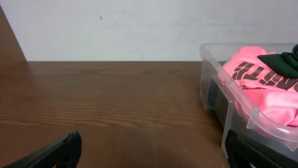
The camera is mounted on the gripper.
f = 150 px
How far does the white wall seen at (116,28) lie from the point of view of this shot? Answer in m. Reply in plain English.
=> From the viewpoint of this photo, the white wall seen at (116,28) is 0.553 m away.
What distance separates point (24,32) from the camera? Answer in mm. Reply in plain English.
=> Point (24,32) has a depth from the camera of 580 mm.
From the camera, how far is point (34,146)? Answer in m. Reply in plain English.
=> The camera is separated from point (34,146) by 0.278 m.
